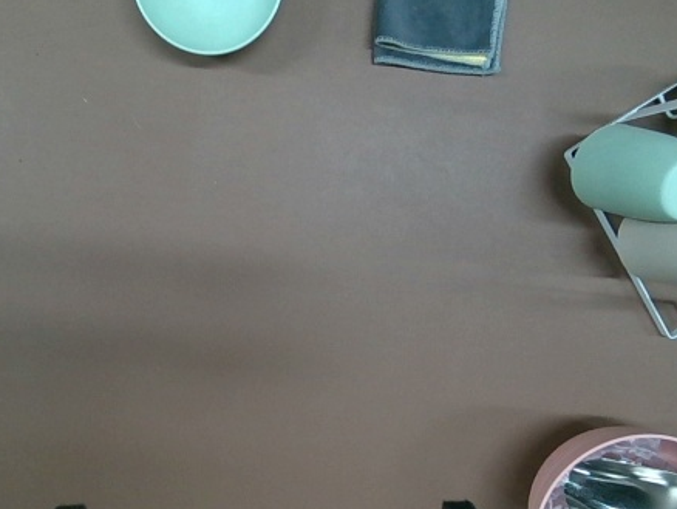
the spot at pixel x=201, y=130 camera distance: 599 mm
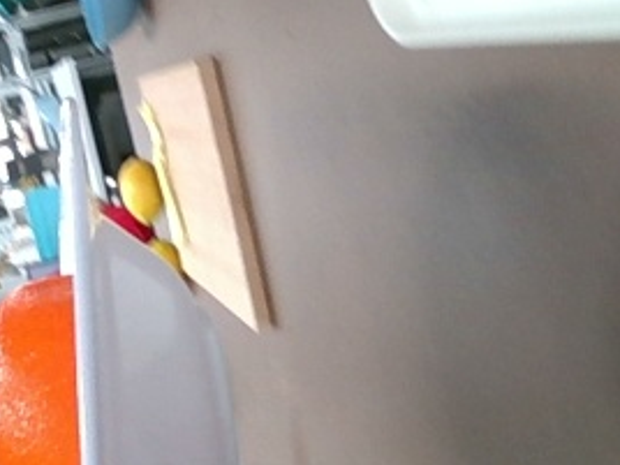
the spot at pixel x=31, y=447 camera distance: 221 mm
